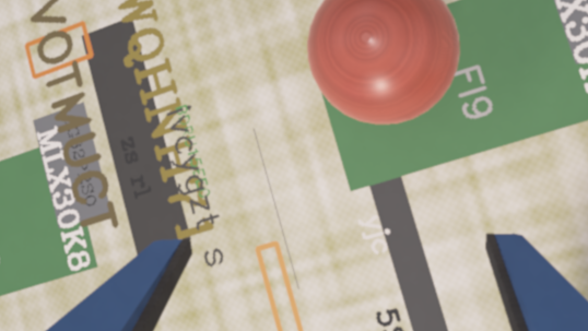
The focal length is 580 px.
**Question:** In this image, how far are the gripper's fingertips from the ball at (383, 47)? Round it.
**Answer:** 5 cm

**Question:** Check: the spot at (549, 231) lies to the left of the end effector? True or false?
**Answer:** false

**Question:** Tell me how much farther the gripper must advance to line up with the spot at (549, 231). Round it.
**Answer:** 2 cm

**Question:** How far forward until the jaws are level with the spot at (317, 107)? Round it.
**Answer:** 5 cm

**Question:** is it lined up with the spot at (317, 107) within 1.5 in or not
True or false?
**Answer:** true

